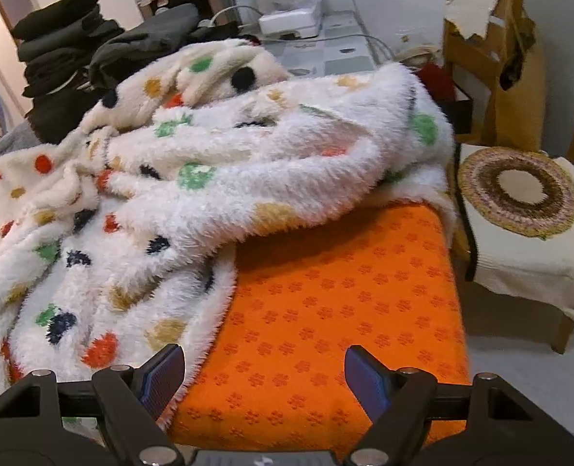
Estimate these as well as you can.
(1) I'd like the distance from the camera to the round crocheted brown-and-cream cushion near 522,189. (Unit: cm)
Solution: 78.2 cm.
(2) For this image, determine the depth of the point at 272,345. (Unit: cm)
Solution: 27.7 cm.
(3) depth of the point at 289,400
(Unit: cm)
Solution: 23.8 cm.
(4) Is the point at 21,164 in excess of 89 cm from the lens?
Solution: Nope.
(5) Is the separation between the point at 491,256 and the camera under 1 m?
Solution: Yep.
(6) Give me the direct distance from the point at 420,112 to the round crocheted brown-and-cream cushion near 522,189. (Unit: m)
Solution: 0.630 m.
